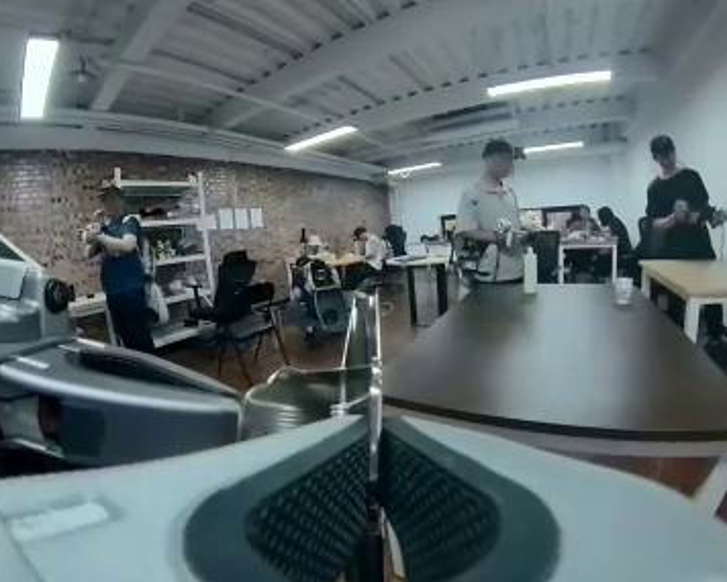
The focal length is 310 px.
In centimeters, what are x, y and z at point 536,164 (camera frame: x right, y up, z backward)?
(329.6, 239.6, -507.2)

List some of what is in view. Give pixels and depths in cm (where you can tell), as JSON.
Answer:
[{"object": "table", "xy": [568, 352], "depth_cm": 69.0}, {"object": "clip", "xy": [372, 391]}]

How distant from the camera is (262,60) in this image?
8.530ft

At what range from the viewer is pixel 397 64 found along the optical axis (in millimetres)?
2927

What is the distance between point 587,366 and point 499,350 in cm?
23.2

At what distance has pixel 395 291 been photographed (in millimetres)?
5372

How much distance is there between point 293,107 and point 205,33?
1.970m

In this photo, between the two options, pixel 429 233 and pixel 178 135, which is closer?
pixel 178 135

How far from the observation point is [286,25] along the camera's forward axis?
2.085 m

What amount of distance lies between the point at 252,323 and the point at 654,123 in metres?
5.291

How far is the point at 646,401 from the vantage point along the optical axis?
42.8 cm

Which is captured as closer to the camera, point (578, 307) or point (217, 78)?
point (578, 307)

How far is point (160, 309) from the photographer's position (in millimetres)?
2347

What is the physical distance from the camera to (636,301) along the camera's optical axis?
0.930 m

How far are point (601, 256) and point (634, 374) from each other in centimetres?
421.5

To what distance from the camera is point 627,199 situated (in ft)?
14.108

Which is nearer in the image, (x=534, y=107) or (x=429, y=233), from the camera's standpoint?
(x=534, y=107)

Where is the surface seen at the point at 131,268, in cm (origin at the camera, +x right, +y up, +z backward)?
(-179.8, 14.2, -210.2)
